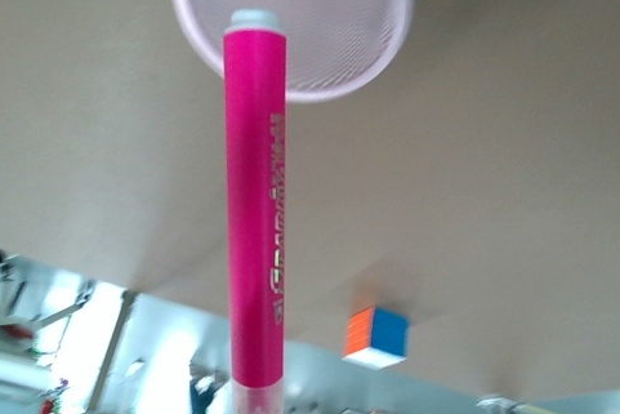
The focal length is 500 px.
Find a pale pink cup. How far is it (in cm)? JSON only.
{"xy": [349, 30], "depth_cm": 22.7}
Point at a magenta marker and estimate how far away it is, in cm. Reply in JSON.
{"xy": [257, 199], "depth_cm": 11.5}
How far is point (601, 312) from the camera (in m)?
0.610
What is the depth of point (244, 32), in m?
0.103
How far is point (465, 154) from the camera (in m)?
0.386
